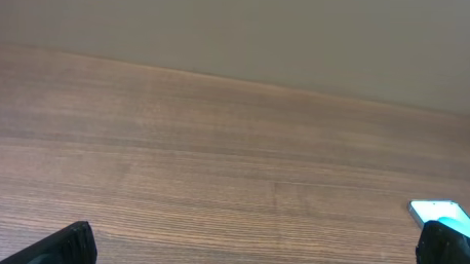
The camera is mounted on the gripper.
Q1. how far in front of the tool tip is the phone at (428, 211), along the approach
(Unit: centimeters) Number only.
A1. 23.1

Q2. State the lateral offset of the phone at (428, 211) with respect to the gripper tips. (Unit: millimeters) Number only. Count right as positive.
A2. 198

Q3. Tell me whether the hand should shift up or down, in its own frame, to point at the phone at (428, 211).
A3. down

